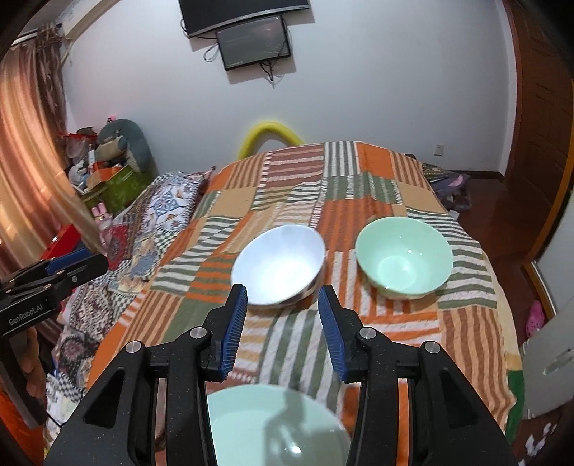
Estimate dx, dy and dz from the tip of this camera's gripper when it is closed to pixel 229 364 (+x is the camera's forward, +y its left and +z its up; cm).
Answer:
(-5.5, 2.1, -1.3)

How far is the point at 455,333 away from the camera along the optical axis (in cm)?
19.2

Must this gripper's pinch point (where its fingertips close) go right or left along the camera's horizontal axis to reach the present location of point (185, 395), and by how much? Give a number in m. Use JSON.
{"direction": "left", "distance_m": 0.030}

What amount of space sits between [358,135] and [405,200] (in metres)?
1.050

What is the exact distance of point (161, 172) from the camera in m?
1.534

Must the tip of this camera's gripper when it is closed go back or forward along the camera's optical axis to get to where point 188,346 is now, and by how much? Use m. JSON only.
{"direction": "back", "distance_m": 0.060}

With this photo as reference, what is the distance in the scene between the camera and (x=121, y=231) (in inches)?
29.82

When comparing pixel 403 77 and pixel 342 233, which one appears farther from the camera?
pixel 403 77

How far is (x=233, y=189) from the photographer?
26.66 inches

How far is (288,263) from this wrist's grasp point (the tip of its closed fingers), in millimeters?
228

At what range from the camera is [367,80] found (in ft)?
3.378

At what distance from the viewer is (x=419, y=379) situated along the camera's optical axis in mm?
56

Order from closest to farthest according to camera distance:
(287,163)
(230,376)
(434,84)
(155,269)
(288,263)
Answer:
(230,376) → (288,263) → (155,269) → (287,163) → (434,84)

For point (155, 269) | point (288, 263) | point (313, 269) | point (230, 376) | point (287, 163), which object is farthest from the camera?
point (287, 163)

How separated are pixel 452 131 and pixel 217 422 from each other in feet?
6.383

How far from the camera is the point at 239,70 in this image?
104.3cm

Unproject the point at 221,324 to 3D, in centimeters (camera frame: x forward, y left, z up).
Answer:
(8.5, 2.5, -3.6)

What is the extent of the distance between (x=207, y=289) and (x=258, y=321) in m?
0.130

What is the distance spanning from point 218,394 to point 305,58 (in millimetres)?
1474

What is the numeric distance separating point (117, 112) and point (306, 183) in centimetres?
166.5

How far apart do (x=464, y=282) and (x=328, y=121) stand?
1.298 meters

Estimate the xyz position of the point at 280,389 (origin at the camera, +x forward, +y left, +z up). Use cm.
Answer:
(19.8, 0.0, -16.3)

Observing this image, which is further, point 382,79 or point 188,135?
point 188,135

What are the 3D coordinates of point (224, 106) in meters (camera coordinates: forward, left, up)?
(1.208, 0.362, 0.847)

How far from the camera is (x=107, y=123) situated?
3.858 feet

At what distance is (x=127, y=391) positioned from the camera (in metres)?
0.044

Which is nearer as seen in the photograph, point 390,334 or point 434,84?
point 390,334
